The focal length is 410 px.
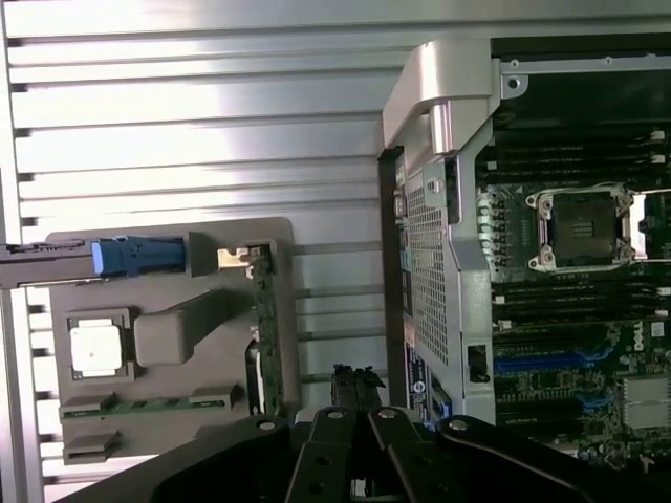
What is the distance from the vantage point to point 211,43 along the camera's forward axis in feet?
1.214

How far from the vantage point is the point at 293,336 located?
374 millimetres

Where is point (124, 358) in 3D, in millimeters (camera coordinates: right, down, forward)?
(-183, 90, 357)

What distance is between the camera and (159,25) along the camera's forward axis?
36.9 centimetres

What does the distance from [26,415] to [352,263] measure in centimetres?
33.1

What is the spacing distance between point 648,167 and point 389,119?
0.820ft

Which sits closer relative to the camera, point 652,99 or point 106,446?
point 652,99

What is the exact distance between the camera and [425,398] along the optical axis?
1.209ft

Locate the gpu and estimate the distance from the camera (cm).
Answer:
[264,336], 30.5 cm

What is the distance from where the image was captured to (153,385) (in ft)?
1.213

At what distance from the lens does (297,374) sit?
376mm

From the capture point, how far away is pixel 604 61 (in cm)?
21.3

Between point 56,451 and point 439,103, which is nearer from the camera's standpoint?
point 439,103

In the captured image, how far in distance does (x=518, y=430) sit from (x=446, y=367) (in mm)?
184

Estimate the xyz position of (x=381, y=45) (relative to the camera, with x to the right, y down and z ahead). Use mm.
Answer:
(42, -192, 373)

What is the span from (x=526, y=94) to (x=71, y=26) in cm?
39.0

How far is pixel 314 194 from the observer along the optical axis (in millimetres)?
376

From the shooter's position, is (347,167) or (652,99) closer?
(652,99)
